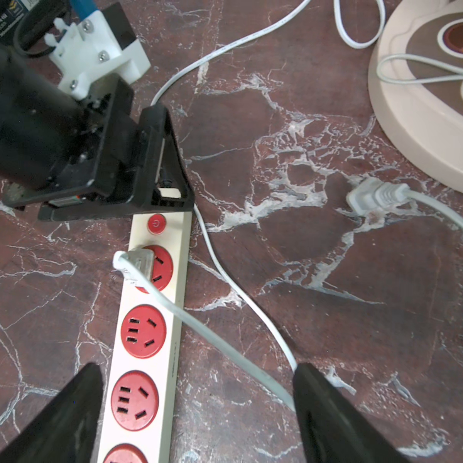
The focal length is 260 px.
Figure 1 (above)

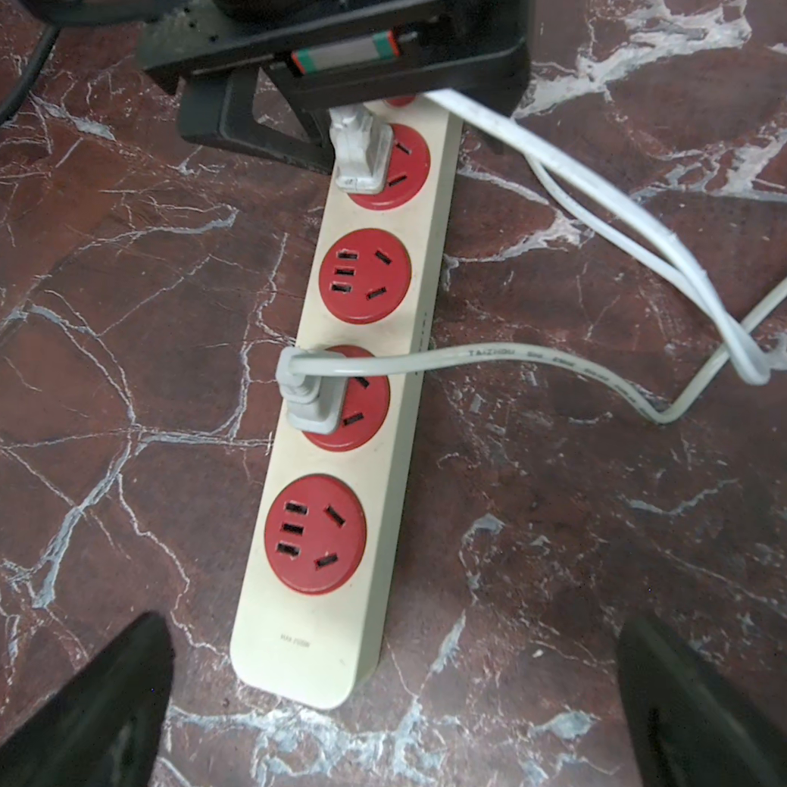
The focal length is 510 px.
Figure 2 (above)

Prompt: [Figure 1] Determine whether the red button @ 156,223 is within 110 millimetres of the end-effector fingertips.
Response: Nope

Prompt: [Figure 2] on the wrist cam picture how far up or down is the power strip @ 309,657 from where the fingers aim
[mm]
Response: Down: 71 millimetres

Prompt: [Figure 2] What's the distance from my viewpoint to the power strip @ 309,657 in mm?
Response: Around 168 millimetres

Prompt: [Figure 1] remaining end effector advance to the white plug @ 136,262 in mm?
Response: Around 104 millimetres

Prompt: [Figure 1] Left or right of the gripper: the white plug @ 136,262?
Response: Left

